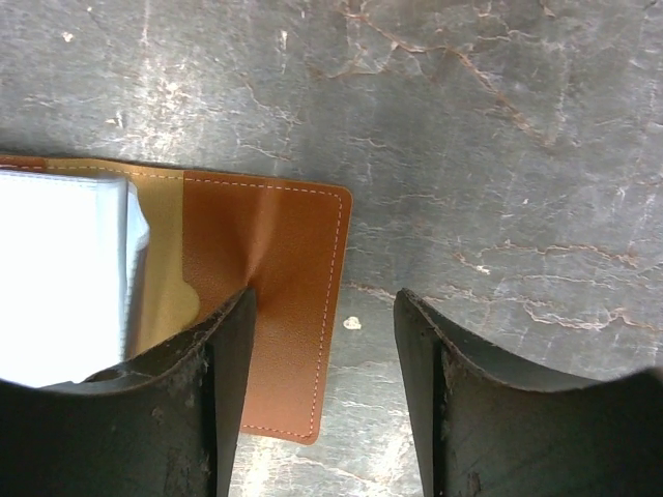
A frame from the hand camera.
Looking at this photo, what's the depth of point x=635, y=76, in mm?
135mm.
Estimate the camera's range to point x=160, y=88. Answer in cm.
12.9cm.
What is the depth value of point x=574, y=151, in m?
0.143m.
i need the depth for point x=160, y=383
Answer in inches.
2.7in.
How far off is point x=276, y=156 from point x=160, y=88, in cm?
4.2cm.
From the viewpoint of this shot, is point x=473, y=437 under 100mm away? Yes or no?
Yes.
